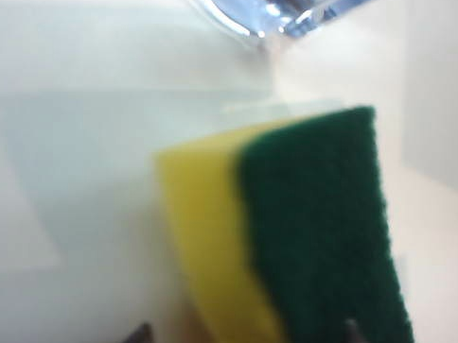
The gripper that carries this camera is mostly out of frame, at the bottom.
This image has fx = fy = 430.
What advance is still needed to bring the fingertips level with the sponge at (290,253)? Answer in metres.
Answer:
Approx. 0.034 metres.
